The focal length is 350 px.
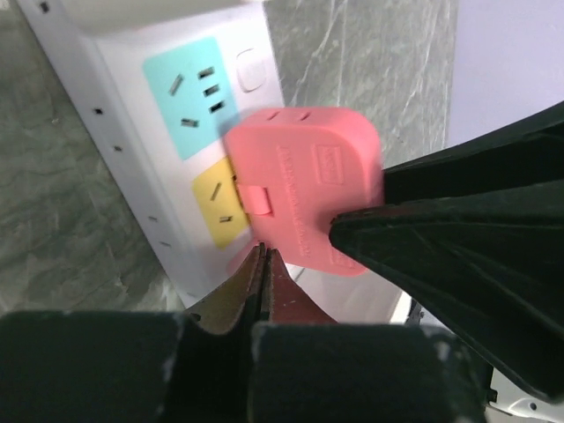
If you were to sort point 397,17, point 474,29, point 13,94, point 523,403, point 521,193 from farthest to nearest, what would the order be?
point 474,29
point 523,403
point 397,17
point 13,94
point 521,193

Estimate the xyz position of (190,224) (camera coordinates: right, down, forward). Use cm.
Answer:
(-3.4, 0.4, 13.0)

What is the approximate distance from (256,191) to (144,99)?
2.01 inches

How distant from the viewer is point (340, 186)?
0.11 m

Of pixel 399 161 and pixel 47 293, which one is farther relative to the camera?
pixel 399 161

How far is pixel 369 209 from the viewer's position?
11.2 centimetres

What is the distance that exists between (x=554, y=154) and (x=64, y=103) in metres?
0.15

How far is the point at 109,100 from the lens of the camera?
0.344 feet

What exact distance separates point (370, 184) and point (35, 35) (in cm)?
11.4

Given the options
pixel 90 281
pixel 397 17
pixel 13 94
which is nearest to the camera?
pixel 13 94

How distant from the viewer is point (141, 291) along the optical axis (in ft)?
0.50

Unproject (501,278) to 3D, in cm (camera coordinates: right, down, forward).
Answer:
(5.9, 1.7, 9.1)

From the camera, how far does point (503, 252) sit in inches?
3.40

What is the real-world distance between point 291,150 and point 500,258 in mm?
68

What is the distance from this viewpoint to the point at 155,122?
112mm

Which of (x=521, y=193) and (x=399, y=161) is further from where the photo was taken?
(x=399, y=161)

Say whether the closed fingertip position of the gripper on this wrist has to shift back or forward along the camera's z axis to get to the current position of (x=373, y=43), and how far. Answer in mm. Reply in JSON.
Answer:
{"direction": "forward", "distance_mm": 148}

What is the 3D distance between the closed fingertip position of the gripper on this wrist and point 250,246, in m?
0.009

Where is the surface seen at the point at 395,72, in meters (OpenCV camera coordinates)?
(0.117, -0.144, 0.349)

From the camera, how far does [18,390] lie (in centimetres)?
2.9

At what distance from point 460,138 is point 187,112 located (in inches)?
23.81

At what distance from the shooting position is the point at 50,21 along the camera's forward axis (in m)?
0.10

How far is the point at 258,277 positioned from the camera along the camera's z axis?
4.24 inches

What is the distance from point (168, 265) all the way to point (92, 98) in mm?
74

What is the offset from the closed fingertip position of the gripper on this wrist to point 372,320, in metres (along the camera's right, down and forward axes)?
(0.050, 0.033, 0.016)

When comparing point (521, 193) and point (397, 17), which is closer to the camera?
point (521, 193)

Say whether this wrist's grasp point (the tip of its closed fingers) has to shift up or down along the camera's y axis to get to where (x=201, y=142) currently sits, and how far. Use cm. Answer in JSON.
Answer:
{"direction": "up", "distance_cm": 4.4}
